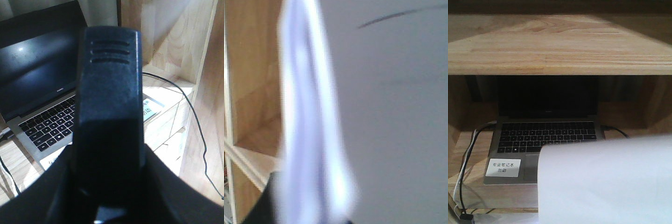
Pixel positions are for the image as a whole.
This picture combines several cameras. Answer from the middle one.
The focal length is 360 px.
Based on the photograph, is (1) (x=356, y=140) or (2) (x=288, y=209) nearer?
(2) (x=288, y=209)

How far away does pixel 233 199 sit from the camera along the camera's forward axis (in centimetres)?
78.1

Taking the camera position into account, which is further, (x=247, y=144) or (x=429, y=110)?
(x=247, y=144)

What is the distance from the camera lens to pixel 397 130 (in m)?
0.227

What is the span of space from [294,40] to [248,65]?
0.355 metres

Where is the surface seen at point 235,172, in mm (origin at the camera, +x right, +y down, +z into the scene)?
(-197, 119, 698)

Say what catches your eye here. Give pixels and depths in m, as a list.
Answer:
- paper (312, 132): 0.109 m

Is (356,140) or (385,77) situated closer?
(385,77)

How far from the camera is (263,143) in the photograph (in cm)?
62.4

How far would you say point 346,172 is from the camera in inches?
11.24

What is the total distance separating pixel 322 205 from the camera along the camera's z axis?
0.098 meters

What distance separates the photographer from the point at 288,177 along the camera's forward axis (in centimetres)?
10.9

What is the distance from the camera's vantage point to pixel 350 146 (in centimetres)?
27.7

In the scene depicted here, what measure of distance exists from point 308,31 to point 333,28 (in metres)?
0.044

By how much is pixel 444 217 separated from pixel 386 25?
0.396ft

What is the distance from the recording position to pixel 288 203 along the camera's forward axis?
0.319 feet

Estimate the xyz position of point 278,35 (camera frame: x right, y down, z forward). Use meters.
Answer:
(-0.084, -0.113, 0.528)

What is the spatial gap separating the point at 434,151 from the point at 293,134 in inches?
5.44
